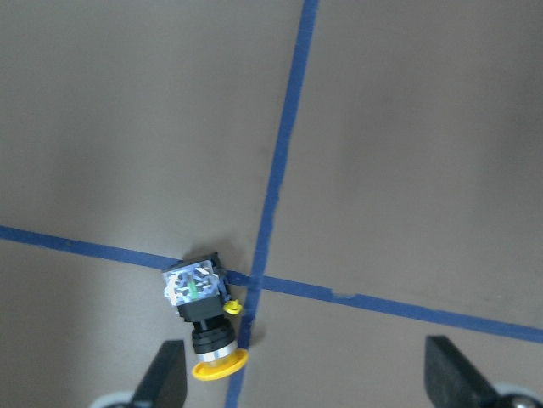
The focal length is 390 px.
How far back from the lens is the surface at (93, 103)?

27.6 cm

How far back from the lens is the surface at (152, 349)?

29.2 cm

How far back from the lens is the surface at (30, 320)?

29.6 cm

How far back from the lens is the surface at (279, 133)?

26.9 cm

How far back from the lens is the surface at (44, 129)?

28.0 cm

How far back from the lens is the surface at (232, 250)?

28.0 cm

